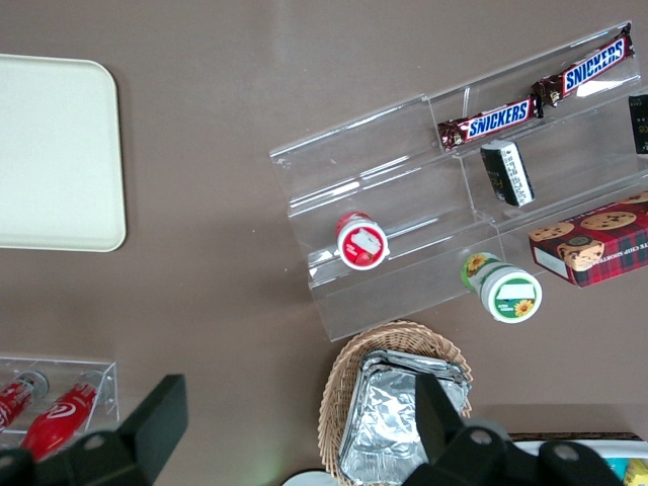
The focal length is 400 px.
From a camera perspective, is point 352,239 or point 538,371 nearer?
point 352,239

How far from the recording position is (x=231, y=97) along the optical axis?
1.780ft

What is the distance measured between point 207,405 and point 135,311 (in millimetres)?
192

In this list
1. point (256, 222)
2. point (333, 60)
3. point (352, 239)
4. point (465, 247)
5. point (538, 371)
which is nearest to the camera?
point (352, 239)

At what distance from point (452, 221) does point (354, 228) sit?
0.760 feet

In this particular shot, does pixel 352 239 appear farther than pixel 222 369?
No

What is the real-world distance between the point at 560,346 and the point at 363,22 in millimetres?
572

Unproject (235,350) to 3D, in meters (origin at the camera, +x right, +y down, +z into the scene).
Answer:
(-0.150, 0.175, 0.635)

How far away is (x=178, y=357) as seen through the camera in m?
0.64

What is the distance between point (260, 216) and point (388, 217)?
0.610 feet

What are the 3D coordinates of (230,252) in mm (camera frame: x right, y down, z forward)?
(-148, 19, 597)

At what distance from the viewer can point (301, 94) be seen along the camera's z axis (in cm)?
54.4

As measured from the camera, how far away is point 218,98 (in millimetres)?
542

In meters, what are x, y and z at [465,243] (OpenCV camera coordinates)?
(0.178, 0.005, 0.531)

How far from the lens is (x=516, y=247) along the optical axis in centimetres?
48.4

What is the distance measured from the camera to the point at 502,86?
548mm

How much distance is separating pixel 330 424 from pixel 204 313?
10.20 inches

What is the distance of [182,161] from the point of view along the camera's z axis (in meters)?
0.56

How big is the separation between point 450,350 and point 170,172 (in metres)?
0.48

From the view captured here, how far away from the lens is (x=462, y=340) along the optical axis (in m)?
0.64

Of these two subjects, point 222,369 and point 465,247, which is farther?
point 222,369

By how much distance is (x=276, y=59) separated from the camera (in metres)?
0.53

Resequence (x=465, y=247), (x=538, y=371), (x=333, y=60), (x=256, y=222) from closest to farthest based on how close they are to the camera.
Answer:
1. (x=465, y=247)
2. (x=333, y=60)
3. (x=256, y=222)
4. (x=538, y=371)
